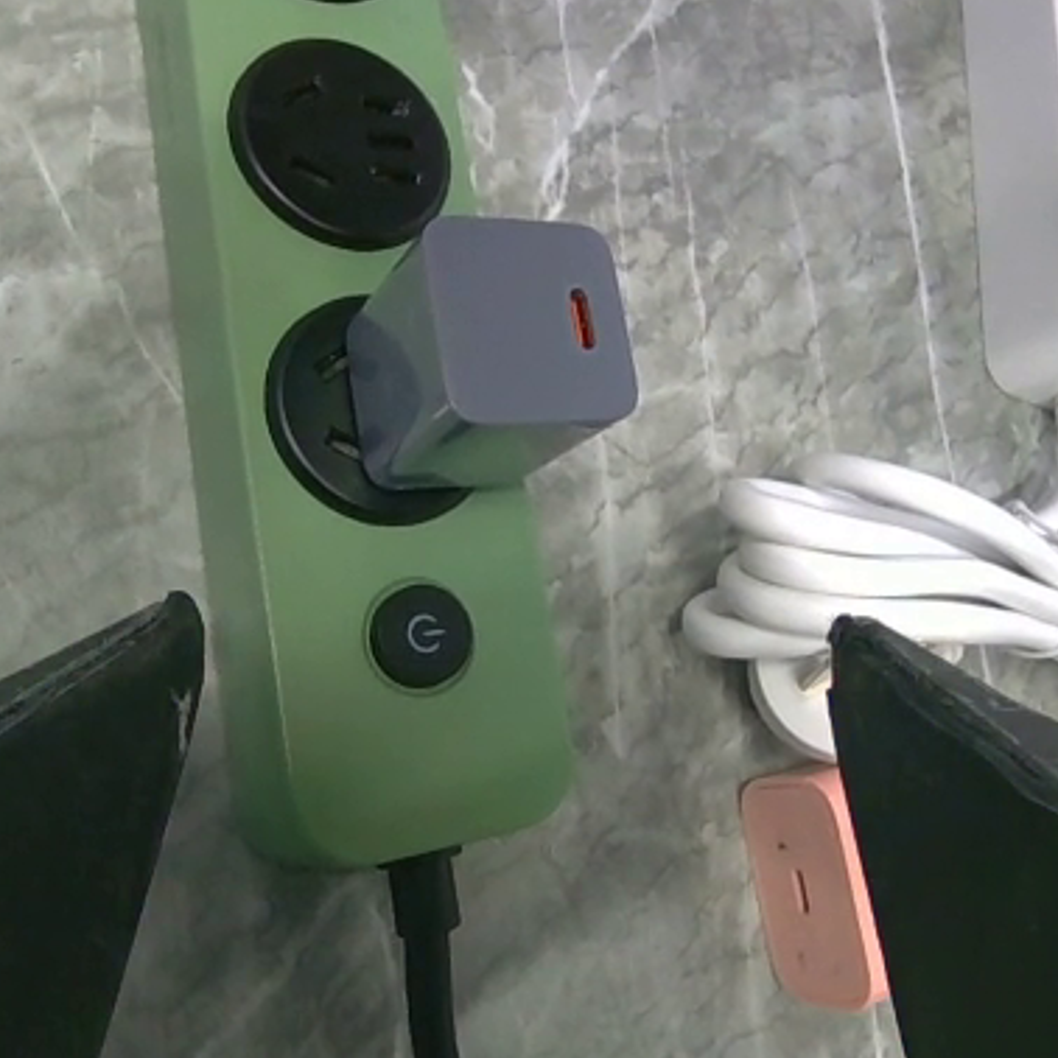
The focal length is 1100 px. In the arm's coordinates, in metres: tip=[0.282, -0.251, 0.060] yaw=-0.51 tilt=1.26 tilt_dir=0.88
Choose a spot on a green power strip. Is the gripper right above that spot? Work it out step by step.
Green power strip: at (356, 771)
Going straight down, the gripper lands at: (460, 655)
Gap right in the image ≈ -0.014 m
Gap up in the image ≈ -0.018 m
Image right, in the arm's axes = (cos(yaw), sin(yaw)) = (cos(-0.51), sin(-0.51)) = (0.873, -0.488)
Image up, in the arm's axes = (-sin(yaw), cos(yaw)) = (0.488, 0.873)
Move = gap right × image right + gap up × image up = -0.014 × (0.873, -0.488) + (-0.018) × (0.488, 0.873) = (-0.021, -0.009) m
Goal = tip + move = (0.282, -0.251) + (-0.021, -0.009) = (0.261, -0.260) m
Length of the move = √((-0.021)² + (-0.009)²) = 0.023 m
Lined up (within 0.02 m)? 0.023 ≥ 0.02, so no
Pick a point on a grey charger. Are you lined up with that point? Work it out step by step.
Grey charger: at (488, 351)
Going straight down, the gripper lands at: (460, 655)
Gap right in the image ≈ -0.014 m (measured parallel to the ground, though from here the point appears right of the landing spot)
Gap up in the image ≈ 0.030 m
Image right, in the arm's axes = (cos(yaw), sin(yaw)) = (cos(-0.51), sin(-0.51)) = (0.873, -0.488)
Image up, in the arm's axes = (-sin(yaw), cos(yaw)) = (0.488, 0.873)
Move = gap right × image right + gap up × image up = -0.014 × (0.873, -0.488) + 0.030 × (0.488, 0.873) = (0.002, 0.033) m
Goal = tip + move = (0.282, -0.251) + (0.002, 0.033) = (0.284, -0.218) m
Length of the move = √(0.002² + 0.033²) = 0.033 m
Lined up (within 0.02 m)? 0.033 ≥ 0.02, so no
